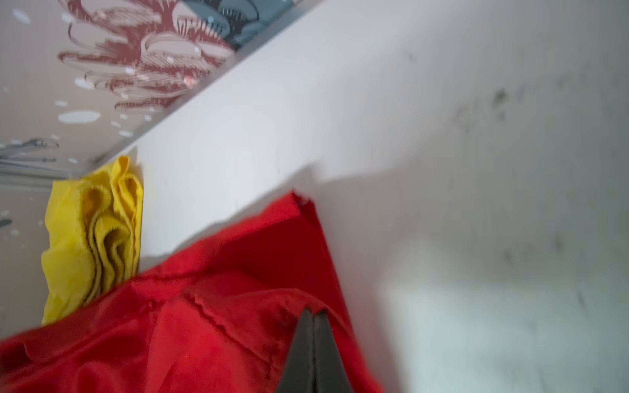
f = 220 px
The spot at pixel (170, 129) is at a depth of twenty-eight centimetres.
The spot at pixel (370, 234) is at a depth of fourteen centimetres.
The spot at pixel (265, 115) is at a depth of nineteen centimetres.
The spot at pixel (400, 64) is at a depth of fourteen centimetres.
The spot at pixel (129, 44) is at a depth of twenty-four centimetres.
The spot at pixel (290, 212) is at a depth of fifteen centimetres.
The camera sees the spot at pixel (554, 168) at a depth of ten centimetres.
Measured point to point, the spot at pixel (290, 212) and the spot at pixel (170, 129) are twenty-three centimetres apart.
